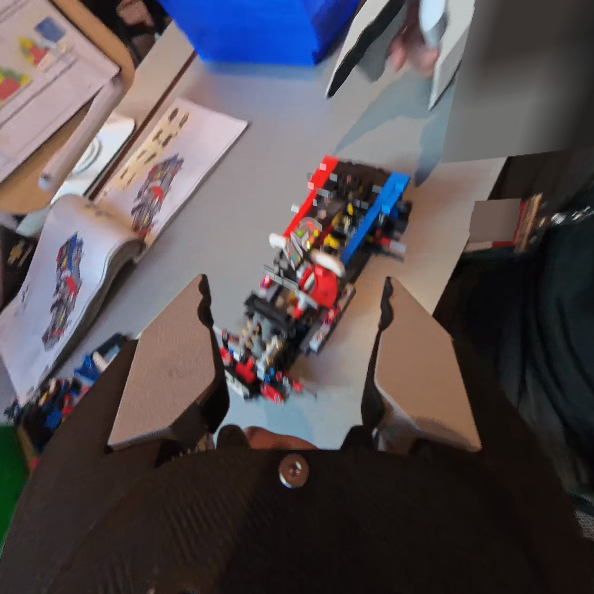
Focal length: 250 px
measured depth of the spot at (71, 281) - 364 mm
depth separation the spot at (205, 351) to the spot at (311, 376) - 157 mm
the blue bin at (257, 29) depth value - 363 mm
farther item, the spot at (135, 551) vs the lego car chassis at (324, 270) - the lego car chassis at (324, 270)
deeper object, the spot at (430, 119) vs the spot at (410, 259) - the spot at (430, 119)
